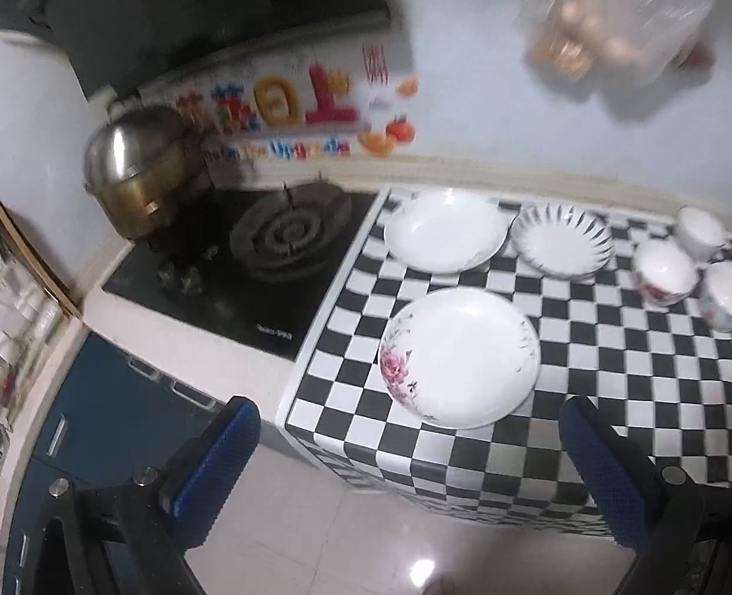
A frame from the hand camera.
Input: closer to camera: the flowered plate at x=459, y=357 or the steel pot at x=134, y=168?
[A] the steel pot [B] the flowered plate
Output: B
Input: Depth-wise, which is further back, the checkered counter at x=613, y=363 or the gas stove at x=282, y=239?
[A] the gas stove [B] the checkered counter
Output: A
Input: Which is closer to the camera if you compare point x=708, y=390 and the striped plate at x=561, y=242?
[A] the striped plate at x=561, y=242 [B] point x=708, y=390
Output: B
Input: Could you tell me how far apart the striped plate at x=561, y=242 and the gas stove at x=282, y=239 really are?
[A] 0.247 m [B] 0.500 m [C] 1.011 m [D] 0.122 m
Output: B
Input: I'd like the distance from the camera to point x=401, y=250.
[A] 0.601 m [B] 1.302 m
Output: A
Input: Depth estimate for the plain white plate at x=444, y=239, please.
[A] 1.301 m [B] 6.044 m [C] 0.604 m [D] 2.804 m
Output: C
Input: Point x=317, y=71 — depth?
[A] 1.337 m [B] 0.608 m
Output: B
